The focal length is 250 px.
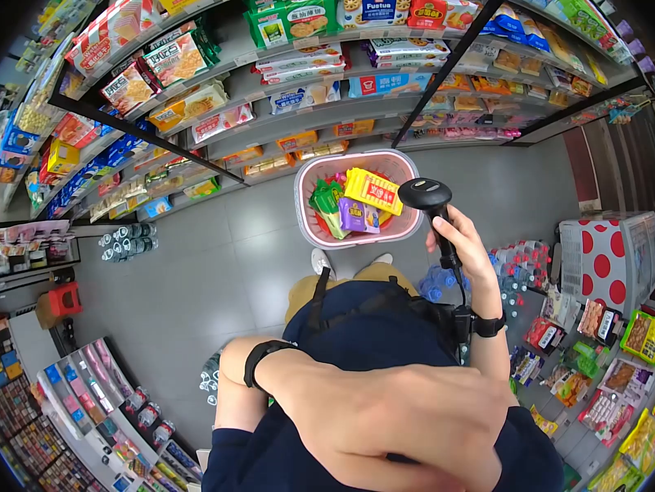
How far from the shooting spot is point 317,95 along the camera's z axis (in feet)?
2.342

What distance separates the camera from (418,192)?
0.380 m

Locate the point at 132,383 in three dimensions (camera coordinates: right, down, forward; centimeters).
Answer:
(-176.5, 120.1, 148.9)

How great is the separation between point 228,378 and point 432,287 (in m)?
1.302

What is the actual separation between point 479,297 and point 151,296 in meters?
2.410

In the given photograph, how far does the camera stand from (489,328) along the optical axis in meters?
0.351

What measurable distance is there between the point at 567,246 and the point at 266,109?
2353mm

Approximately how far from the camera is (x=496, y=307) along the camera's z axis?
0.345 meters

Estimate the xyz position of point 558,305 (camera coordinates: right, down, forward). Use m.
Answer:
(1.198, 0.290, 0.865)

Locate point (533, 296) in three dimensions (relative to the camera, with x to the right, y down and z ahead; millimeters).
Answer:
(1340, 310, 1203)

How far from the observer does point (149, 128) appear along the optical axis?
59.9cm

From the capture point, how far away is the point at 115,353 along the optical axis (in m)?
1.465

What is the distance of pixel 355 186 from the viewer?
81.2 centimetres

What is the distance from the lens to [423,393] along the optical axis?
9.7cm

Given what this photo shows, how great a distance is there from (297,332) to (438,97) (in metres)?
1.050

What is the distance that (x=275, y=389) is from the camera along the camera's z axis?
17.3cm
